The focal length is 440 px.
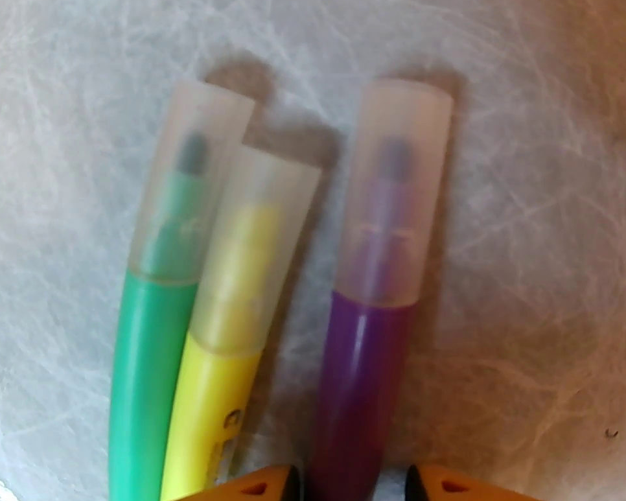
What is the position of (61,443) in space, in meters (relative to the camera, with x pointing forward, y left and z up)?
(0.106, 0.079, -0.059)

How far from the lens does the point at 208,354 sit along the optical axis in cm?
7.5

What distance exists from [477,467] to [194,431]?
0.208 feet

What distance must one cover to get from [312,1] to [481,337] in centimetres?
7.4

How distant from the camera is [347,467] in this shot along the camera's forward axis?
3.03 inches

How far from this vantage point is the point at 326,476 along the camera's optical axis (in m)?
0.079

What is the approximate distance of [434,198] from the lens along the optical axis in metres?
0.073

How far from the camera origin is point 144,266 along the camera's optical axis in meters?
0.075

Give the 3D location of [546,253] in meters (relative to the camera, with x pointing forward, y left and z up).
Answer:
(0.075, -0.045, 0.000)

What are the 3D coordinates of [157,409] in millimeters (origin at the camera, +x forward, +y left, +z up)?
(82, 33, -33)

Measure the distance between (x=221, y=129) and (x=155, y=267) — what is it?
2.7 centimetres

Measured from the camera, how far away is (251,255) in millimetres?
74

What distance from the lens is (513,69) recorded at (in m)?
0.070

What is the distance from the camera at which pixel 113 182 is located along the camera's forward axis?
0.285ft

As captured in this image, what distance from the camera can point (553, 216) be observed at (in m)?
0.073

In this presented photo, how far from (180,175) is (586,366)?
9.0 centimetres

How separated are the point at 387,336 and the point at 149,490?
2.78 inches

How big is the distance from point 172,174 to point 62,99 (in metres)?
0.044
